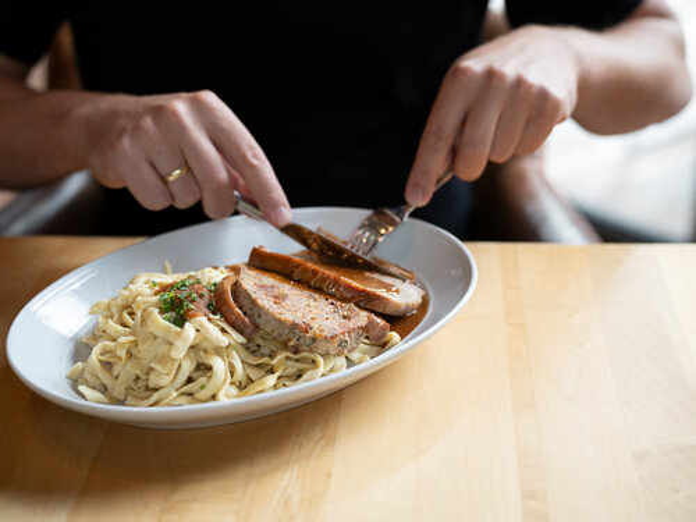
Question: Camera distance of the dinner knife?
a) 274 cm b) 42 cm c) 78 cm d) 146 cm
Answer: c

Question: Which one is less deep in the scene, the surface at (668, 373) or the dinner fork?
a) the surface at (668, 373) b) the dinner fork
Answer: a

Question: the surface at (397, 422) further than 30 cm from cam
a) No b) Yes
Answer: b

